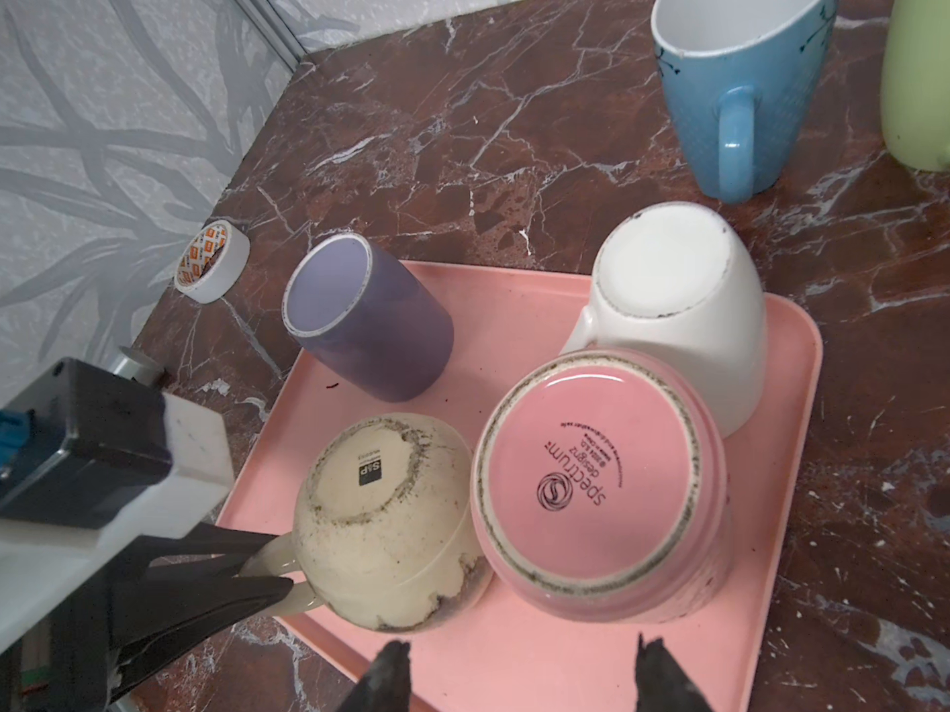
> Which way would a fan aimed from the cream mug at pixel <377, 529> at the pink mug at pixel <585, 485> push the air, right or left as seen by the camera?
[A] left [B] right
[B]
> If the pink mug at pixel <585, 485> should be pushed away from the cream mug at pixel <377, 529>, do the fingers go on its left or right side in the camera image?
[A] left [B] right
[A]
